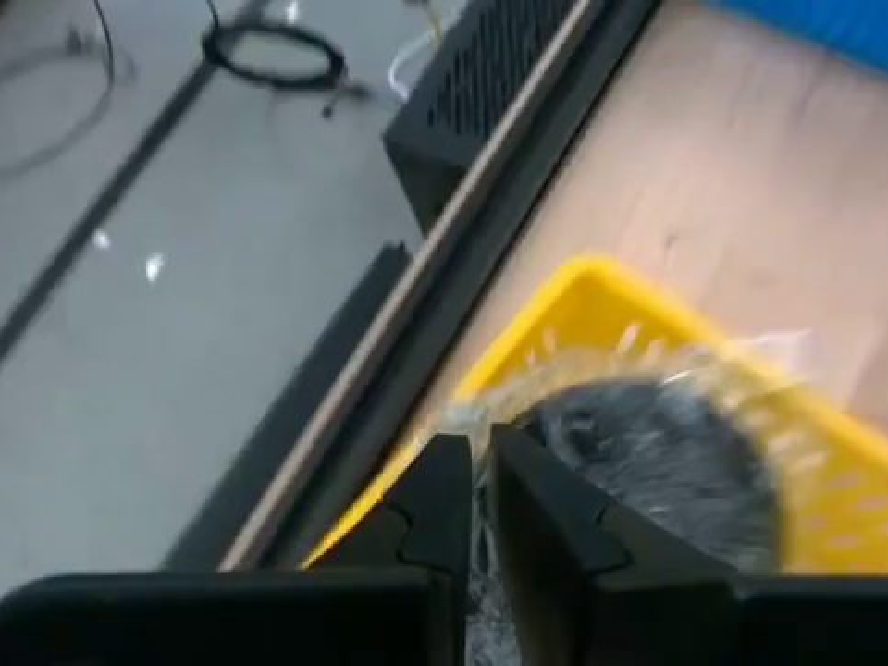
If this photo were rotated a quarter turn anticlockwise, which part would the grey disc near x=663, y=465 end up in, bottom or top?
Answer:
top
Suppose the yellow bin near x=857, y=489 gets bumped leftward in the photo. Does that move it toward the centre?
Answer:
yes
